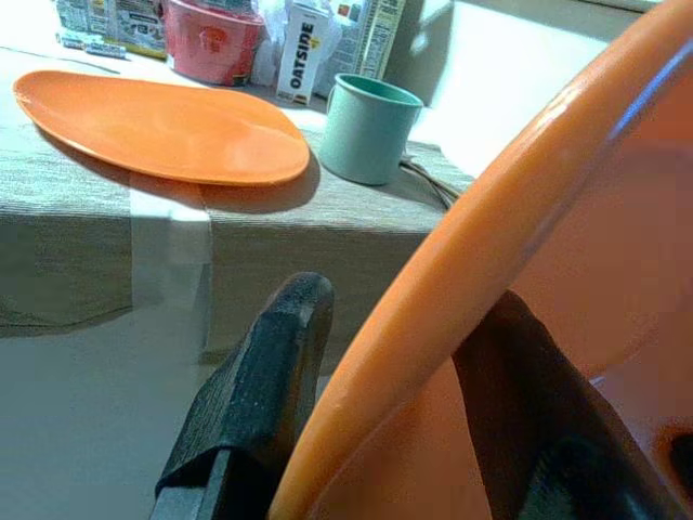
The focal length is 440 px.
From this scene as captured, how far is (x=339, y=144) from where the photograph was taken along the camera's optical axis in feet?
1.350

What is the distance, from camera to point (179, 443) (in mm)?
62

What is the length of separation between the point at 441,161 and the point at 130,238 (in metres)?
0.395

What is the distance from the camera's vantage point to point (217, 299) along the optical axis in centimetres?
33.6

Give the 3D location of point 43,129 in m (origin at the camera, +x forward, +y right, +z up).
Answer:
(0.330, -0.231, 0.099)

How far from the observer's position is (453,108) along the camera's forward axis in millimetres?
613

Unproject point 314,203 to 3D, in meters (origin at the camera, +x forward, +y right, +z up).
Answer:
(0.360, -0.029, 0.046)

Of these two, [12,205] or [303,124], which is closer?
[12,205]

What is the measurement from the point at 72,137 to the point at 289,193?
158 mm

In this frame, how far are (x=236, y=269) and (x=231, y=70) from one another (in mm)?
358

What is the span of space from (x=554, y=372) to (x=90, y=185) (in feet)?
0.998

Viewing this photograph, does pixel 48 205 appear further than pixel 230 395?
Yes

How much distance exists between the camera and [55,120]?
0.323 m

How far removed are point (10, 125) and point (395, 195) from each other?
0.314 m

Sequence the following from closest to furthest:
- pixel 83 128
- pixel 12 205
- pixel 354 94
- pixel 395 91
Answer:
pixel 12 205 < pixel 83 128 < pixel 354 94 < pixel 395 91

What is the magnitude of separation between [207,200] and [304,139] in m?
0.199

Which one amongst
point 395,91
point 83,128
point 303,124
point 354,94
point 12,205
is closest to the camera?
point 12,205

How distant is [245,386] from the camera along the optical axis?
62 mm

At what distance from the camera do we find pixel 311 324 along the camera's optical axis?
7.6cm

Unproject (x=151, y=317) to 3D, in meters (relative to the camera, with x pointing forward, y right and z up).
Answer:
(0.341, -0.155, -0.046)

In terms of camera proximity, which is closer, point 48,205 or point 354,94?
point 48,205

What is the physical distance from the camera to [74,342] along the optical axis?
13.13 inches

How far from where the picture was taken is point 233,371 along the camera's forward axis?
0.066 m
